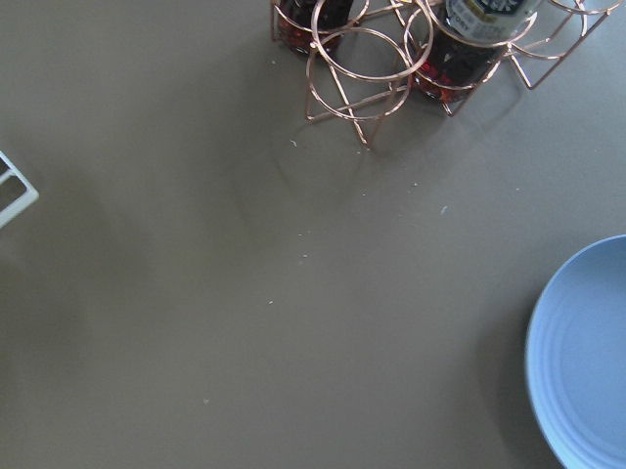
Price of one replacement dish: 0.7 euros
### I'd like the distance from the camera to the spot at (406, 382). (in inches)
Approximately 14.5 inches

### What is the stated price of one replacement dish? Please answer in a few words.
0.7 euros

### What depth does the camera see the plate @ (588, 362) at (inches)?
Approximately 14.9 inches

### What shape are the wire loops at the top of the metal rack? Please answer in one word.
Circular

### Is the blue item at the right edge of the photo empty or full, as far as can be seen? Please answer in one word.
Empty

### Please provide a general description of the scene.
A plain grey surface with a few small pale specks fills most of the view. A copper-coloured wire rack holding dark containers stands at the top, and part of a blue dish is visible at the right. A fragment of a white object appears at the left edge.

